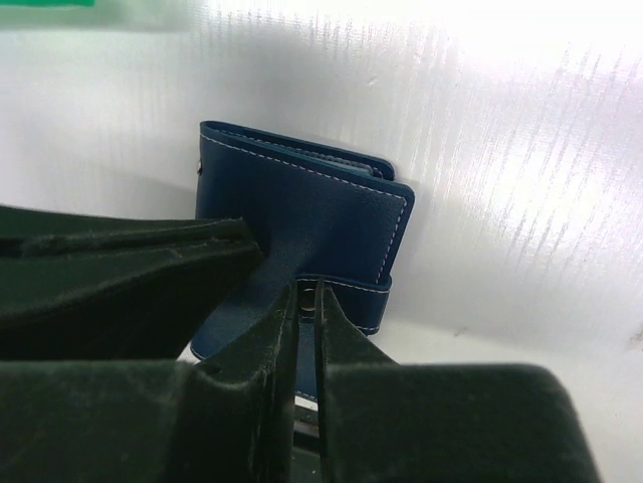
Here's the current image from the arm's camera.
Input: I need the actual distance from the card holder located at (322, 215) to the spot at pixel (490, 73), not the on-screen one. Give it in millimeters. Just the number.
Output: 66
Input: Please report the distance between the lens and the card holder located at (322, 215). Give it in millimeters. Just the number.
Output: 134
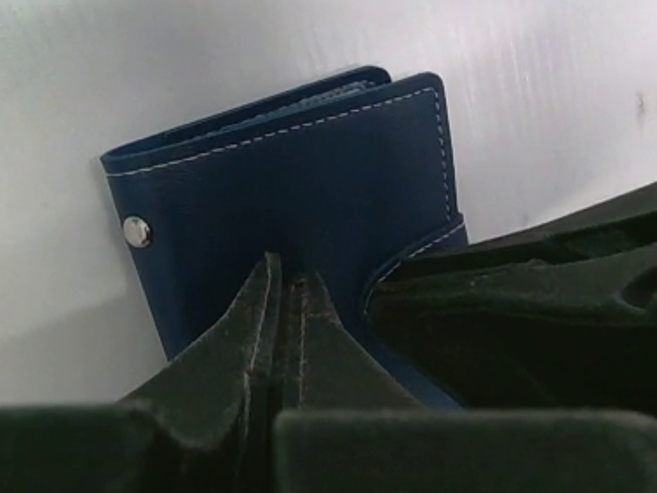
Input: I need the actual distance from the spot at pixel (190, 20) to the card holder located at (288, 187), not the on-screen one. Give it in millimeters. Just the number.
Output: 41
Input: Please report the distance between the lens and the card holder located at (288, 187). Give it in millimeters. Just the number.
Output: 147
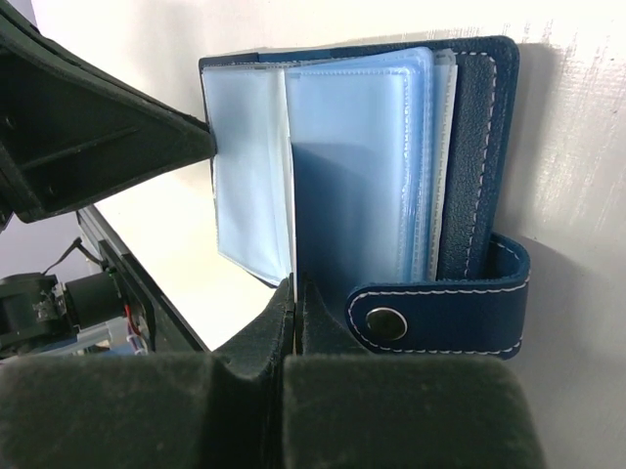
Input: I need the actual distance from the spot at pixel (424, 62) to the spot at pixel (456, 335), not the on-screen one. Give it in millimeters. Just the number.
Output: 63
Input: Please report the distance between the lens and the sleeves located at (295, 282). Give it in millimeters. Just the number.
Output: 135
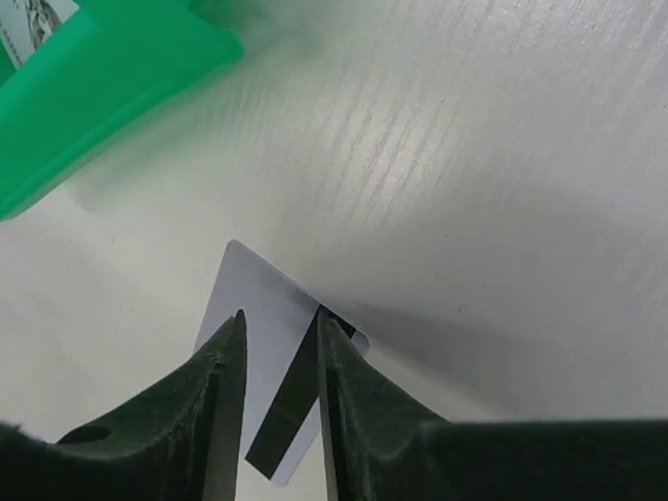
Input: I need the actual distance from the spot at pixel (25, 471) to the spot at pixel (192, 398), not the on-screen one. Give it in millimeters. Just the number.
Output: 51
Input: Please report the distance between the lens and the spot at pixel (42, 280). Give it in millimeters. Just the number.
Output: 232
